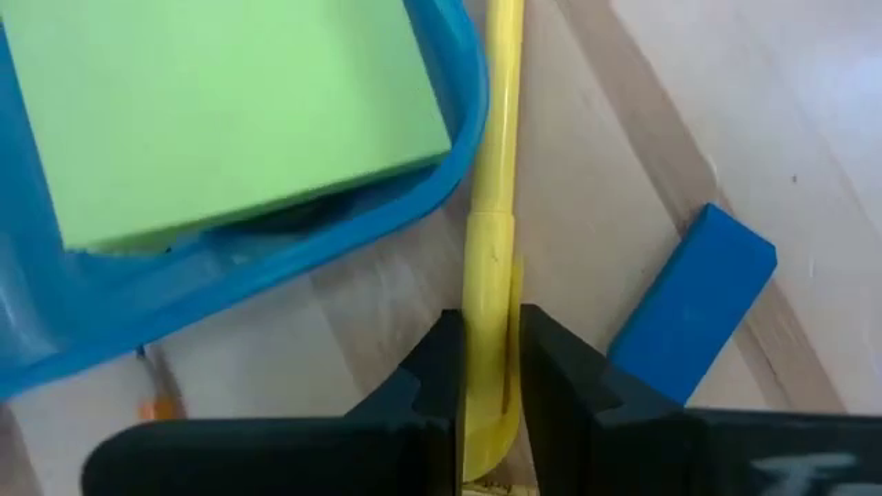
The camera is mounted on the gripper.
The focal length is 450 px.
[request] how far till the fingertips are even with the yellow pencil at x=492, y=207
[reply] 0.8 centimeters in the pointing direction.
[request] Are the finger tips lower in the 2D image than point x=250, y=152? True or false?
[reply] True.
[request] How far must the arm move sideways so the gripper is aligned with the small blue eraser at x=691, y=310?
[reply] That's 4.7 centimeters right.
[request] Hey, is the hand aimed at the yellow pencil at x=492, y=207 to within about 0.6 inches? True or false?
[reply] False.
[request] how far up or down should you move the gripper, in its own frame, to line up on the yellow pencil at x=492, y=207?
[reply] Move the gripper 2.9 centimeters up.
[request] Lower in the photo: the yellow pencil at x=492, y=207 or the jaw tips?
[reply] The jaw tips are lower in the photo.
